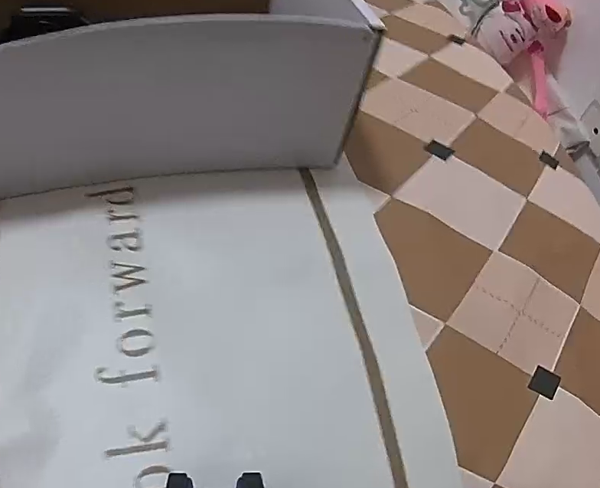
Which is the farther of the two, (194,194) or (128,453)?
(194,194)

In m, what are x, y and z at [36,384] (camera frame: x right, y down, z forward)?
(-0.082, 0.041, 0.126)

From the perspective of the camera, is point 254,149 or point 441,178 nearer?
point 254,149

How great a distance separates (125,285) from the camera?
0.152 m

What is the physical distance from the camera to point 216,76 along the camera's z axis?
0.494 ft

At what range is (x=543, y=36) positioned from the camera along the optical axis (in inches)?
27.88

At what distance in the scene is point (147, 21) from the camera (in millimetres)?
127

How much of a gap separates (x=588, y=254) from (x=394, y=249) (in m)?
0.122

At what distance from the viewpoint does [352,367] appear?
153mm

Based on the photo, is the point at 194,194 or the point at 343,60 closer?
the point at 343,60

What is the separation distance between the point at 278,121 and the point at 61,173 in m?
0.085

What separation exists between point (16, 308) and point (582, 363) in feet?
0.751

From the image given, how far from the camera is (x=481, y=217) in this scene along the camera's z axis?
210 millimetres

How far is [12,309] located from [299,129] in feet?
0.409

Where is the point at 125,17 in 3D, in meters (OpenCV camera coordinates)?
(-0.087, -0.132, 0.229)

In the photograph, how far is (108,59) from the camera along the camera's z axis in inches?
5.20

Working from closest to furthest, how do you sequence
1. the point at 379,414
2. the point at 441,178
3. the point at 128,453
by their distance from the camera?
1. the point at 128,453
2. the point at 379,414
3. the point at 441,178

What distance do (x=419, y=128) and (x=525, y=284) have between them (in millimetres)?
95

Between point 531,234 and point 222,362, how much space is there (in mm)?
162

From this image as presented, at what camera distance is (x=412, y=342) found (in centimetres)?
16.4

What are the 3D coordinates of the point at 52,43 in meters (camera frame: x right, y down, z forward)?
(-0.069, -0.065, 0.119)

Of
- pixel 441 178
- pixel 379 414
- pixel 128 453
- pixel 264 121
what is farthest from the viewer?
pixel 441 178

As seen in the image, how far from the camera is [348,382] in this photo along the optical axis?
149 mm
